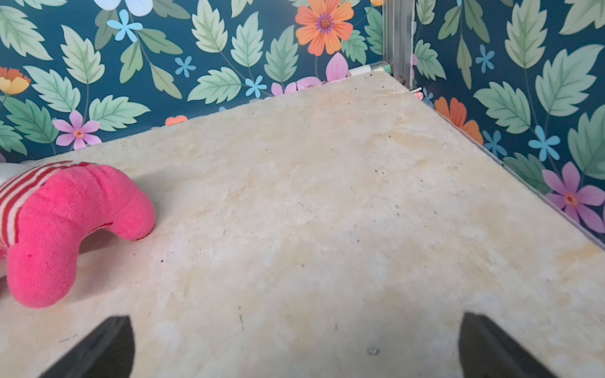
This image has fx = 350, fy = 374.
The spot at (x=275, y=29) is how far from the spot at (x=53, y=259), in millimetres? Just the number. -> 345
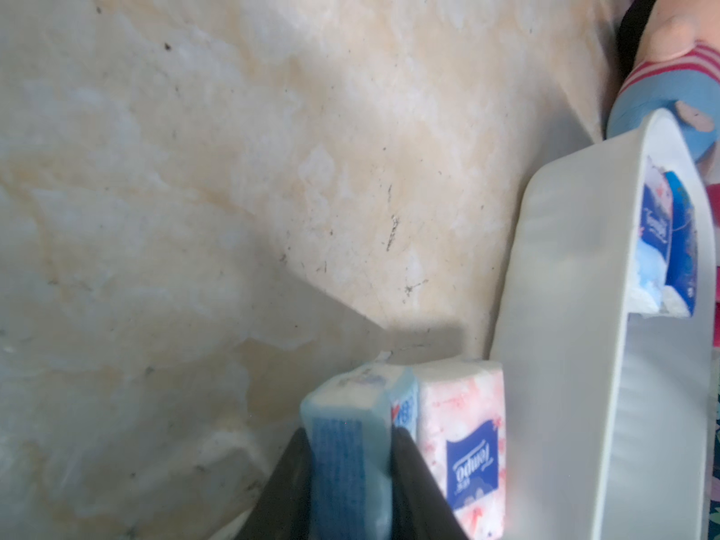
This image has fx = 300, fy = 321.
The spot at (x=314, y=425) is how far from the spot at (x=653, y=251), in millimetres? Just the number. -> 179
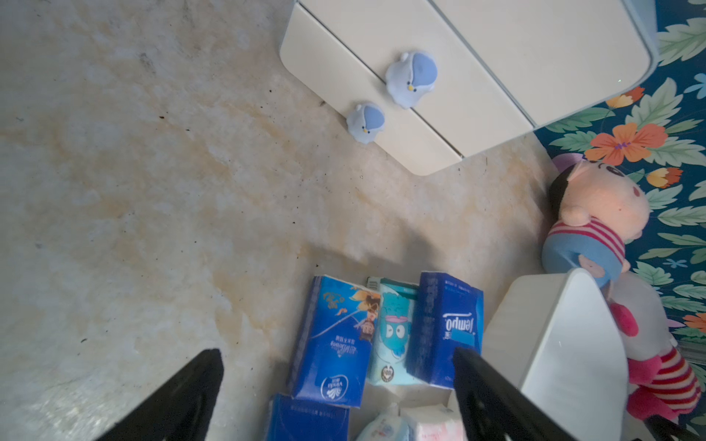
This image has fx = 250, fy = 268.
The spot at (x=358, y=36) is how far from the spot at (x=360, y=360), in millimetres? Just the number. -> 206
